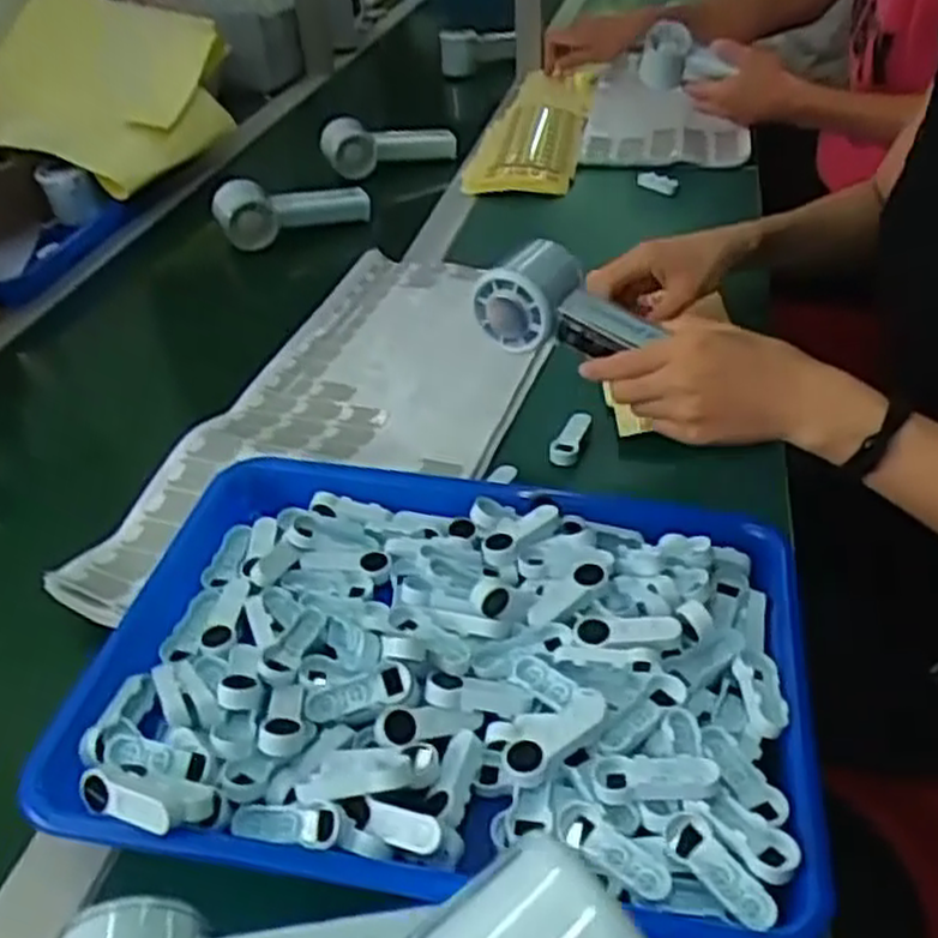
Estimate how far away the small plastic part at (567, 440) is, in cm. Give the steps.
Edges: (579, 412), (558, 467)
True span ≈ 4.0 cm
Span in pixels = √((579 − 558)² + (467 − 412)²) = 59 px
Focal length ≈ 930 px
Distance = focal length × true span / span in pixels = 930 × 4.0 / 59 = 63.1 cm
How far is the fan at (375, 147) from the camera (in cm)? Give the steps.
Edges: (320, 141), (456, 158)
True span ≈ 15.0 cm
Span in pixels = √((456 − 320)² + (158 − 141)²) = 137 px
Distance = focal length × true span / span in pixels = 930 × 15.0 / 137 = 101.8 cm
